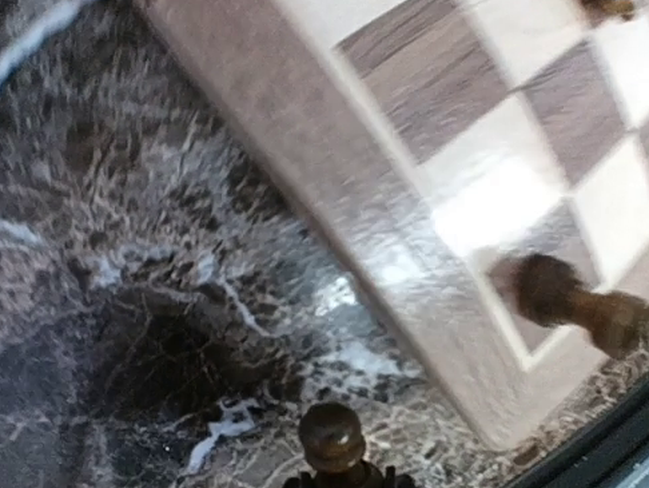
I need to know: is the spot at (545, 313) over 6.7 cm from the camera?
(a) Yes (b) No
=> a
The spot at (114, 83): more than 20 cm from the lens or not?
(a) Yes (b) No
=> b
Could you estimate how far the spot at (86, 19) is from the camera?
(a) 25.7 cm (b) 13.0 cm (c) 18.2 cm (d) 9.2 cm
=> d
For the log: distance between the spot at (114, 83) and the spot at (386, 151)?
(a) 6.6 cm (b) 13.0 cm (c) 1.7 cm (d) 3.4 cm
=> a
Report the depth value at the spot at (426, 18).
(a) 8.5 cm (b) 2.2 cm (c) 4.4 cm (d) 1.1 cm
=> a
